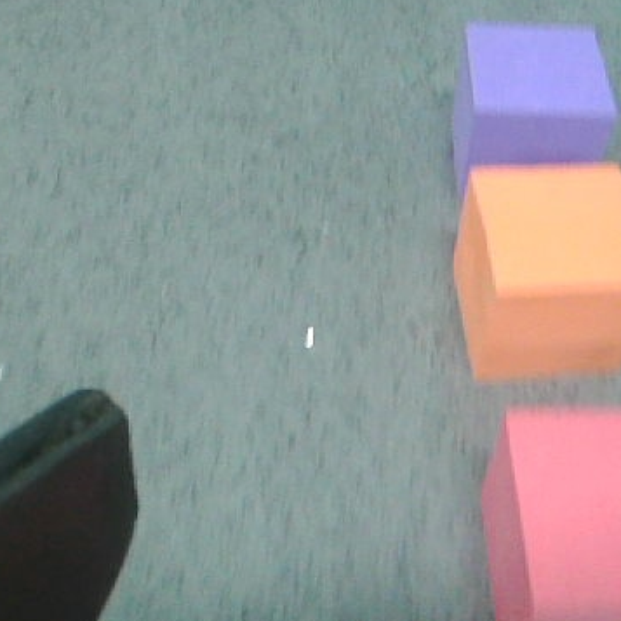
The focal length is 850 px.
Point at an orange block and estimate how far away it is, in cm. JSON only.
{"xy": [552, 260], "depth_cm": 29.9}
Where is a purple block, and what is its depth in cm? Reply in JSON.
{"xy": [536, 101], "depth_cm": 35.4}
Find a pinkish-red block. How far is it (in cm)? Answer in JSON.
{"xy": [613, 555], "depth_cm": 23.4}
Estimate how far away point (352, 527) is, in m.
0.293
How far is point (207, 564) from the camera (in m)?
0.281
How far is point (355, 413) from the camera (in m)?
0.321
